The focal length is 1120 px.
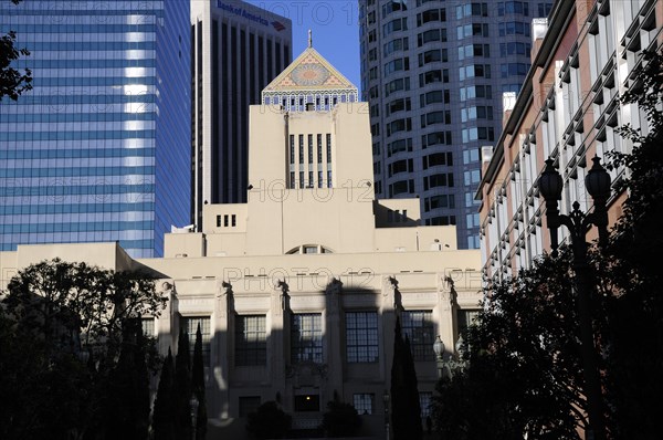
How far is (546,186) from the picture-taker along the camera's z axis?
2002 cm

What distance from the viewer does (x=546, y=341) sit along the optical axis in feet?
105

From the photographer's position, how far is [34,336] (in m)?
51.4

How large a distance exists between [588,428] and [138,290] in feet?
147

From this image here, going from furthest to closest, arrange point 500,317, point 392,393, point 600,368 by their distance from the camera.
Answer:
1. point 392,393
2. point 500,317
3. point 600,368

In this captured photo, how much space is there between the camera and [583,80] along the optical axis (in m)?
47.0

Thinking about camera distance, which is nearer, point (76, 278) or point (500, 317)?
point (500, 317)

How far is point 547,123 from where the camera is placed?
2170 inches

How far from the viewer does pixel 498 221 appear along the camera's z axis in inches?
2916

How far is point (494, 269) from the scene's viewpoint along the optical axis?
78250mm

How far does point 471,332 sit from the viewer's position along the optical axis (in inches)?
1367

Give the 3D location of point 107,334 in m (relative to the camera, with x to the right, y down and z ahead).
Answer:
(-13.25, 6.77, 66.38)

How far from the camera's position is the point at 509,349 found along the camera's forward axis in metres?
31.7

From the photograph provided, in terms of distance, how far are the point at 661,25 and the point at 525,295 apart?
966cm

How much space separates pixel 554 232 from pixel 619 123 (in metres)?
21.6

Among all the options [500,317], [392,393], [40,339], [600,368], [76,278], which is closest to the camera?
[600,368]

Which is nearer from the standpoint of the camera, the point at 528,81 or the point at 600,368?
the point at 600,368

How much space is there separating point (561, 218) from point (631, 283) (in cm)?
675

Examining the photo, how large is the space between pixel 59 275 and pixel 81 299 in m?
4.16

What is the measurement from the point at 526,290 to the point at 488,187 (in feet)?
153

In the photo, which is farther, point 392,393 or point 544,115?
point 392,393

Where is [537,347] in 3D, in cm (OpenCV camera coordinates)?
(581, 360, 3159)

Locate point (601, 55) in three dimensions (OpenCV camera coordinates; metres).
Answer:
(10.60, -6.44, 44.00)
